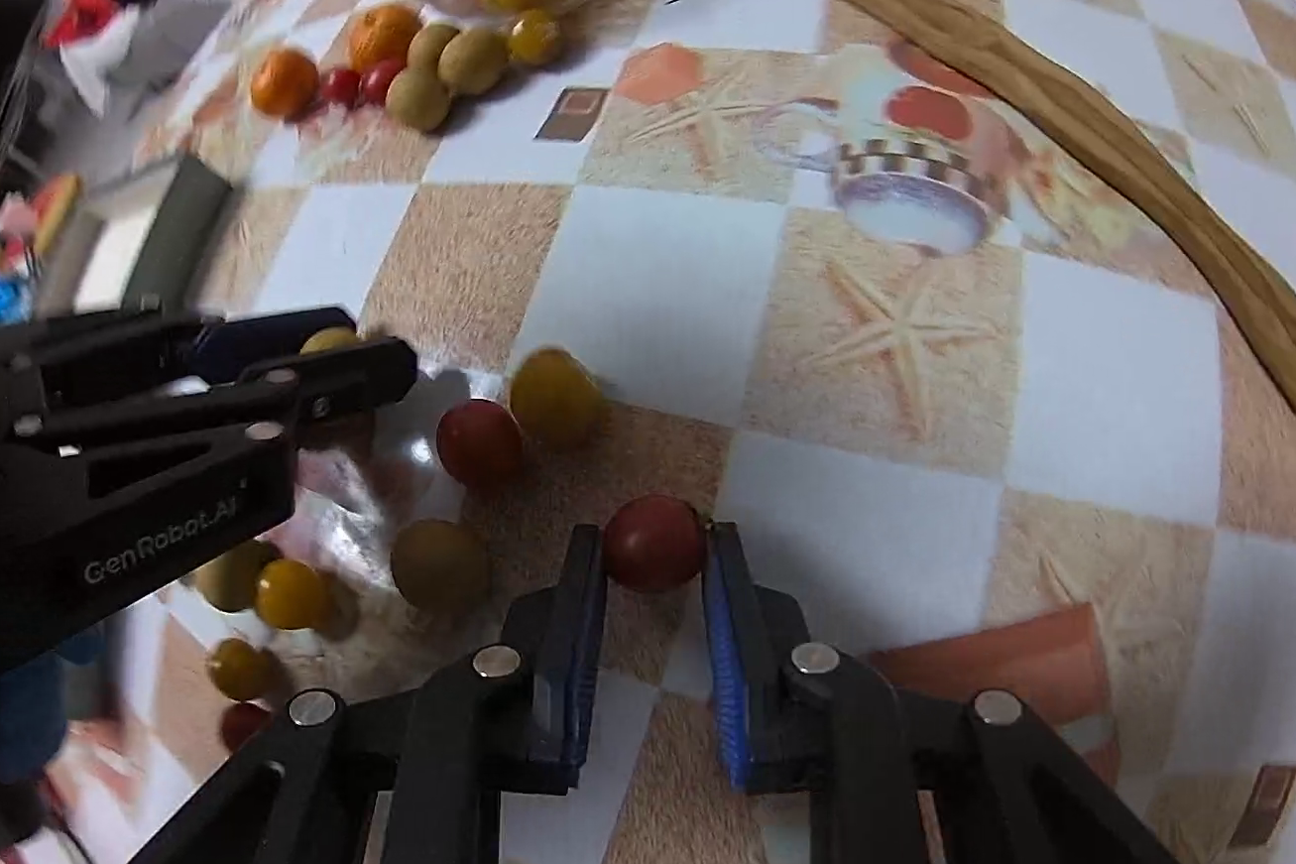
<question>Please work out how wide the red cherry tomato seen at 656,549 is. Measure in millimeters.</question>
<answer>20 mm</answer>
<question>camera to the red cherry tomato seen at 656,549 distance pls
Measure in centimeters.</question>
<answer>11 cm</answer>
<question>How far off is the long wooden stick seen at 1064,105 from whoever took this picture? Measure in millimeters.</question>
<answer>134 mm</answer>
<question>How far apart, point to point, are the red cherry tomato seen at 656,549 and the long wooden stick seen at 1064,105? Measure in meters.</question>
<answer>0.17 m</answer>
